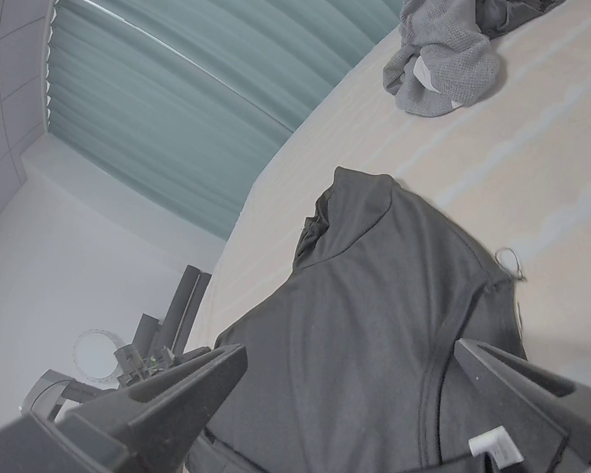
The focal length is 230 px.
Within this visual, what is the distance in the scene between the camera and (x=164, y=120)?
1668 mm

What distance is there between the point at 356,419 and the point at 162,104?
2.126 metres

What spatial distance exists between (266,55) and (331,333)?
1.553m

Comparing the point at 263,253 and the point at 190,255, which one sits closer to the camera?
the point at 263,253

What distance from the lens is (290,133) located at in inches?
61.78

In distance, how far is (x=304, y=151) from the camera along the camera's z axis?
731mm

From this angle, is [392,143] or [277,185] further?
[277,185]

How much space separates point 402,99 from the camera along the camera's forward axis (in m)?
0.259

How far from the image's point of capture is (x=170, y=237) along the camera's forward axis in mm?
2297

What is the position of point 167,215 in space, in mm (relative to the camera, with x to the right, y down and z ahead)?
(-1378, -213, 2361)

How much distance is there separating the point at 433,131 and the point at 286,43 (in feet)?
4.478

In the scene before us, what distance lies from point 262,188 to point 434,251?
102.8 cm

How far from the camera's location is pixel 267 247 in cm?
53.5

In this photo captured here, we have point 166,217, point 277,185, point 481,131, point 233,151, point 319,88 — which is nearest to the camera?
point 481,131

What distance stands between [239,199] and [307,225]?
2004mm

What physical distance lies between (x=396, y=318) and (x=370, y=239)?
0.091 metres

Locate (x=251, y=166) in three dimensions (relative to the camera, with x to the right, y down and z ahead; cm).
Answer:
(-37.8, -57.0, 188.2)

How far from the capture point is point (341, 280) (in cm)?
23.3

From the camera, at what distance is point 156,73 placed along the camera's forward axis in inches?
53.12

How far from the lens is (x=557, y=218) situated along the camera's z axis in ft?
0.254

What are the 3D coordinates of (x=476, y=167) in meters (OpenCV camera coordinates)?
(0.144, -0.057, 0.145)

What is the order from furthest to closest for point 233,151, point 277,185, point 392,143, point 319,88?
1. point 233,151
2. point 319,88
3. point 277,185
4. point 392,143

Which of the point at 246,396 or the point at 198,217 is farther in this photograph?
the point at 198,217
